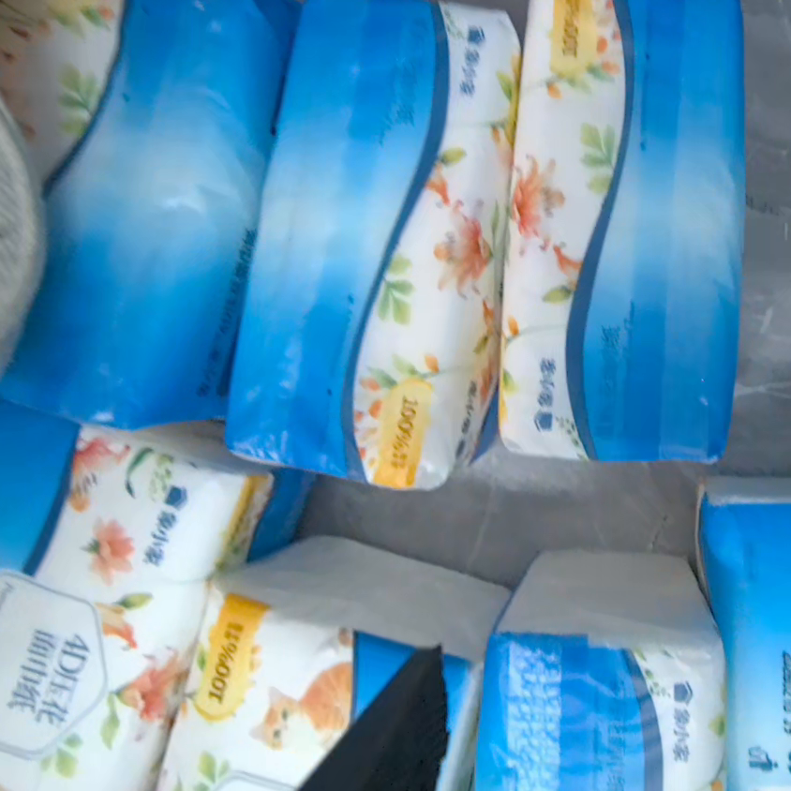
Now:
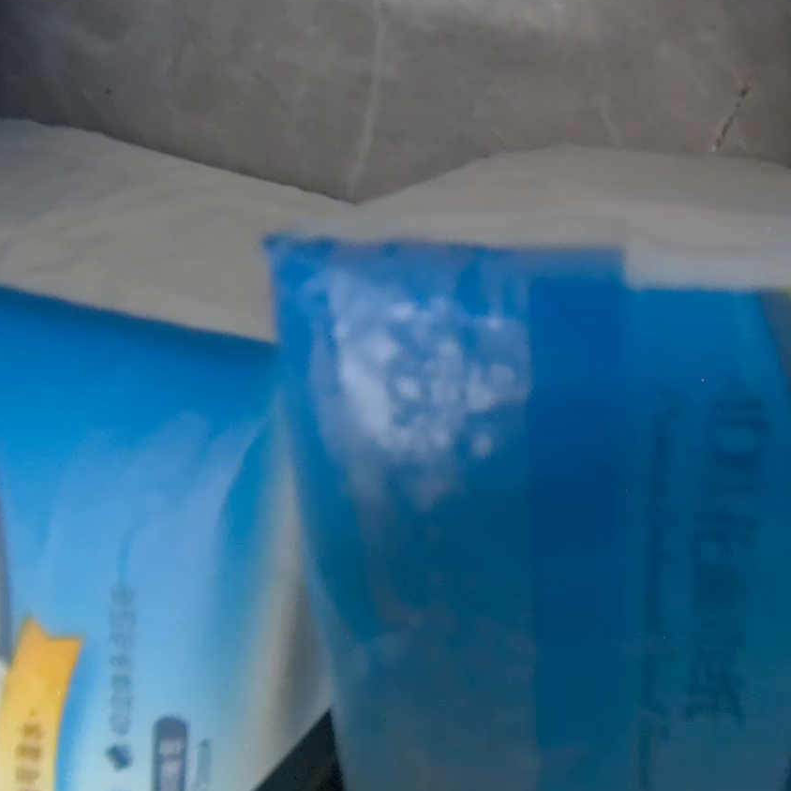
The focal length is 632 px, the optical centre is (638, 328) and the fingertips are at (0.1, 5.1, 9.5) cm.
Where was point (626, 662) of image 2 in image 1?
[588, 773]
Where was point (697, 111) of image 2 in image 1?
[643, 528]
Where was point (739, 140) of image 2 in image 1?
[663, 542]
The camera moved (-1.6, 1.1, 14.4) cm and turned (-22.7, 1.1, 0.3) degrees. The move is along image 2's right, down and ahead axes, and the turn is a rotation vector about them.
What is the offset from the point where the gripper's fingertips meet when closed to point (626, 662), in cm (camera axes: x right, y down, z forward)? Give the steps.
Match in image 1: (588, 773)
Lens distortion: small, but non-square pixels can throw off triangulation
Depth ≈ 5.3 cm
Right of the camera ≈ -0.1 cm
Down from the camera ≈ 2.6 cm
Offset = (right, down, depth) - fingertips = (-0.1, 2.6, 5.3) - (0.1, 5.1, 9.5) = (-0.2, -2.5, -4.2) cm
Would the fingertips close on that exact spot? no
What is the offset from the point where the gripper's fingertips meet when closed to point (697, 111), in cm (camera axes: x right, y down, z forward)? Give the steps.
Match in image 1: (643, 528)
Lens distortion: small, but non-square pixels can throw off triangulation
Depth ≈ 12.9 cm
Right of the camera ≈ 1.2 cm
Down from the camera ≈ -4.1 cm
Offset = (right, down, depth) - fingertips = (1.2, -4.1, 12.9) - (0.1, 5.1, 9.5) = (1.1, -9.2, 3.4) cm
Would the fingertips close on that exact spot? no
